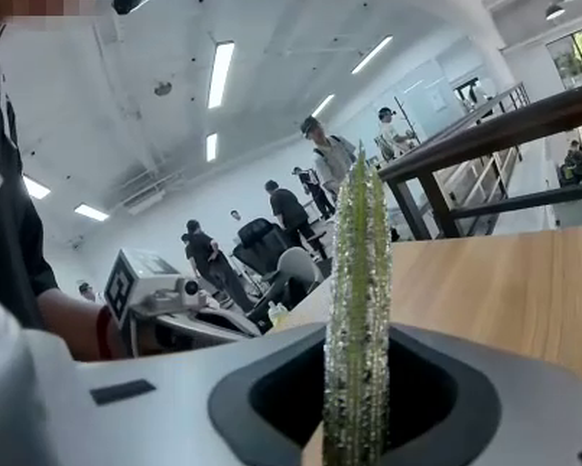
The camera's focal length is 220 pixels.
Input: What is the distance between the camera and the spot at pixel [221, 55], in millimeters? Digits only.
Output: 2688
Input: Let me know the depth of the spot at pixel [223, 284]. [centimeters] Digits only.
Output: 360.2
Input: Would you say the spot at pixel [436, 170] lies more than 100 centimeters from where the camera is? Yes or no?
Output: no
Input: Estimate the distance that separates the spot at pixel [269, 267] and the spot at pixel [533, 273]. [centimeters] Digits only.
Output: 207.9
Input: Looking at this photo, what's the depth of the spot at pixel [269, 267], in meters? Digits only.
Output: 2.203
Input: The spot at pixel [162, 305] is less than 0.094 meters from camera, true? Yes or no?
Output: no
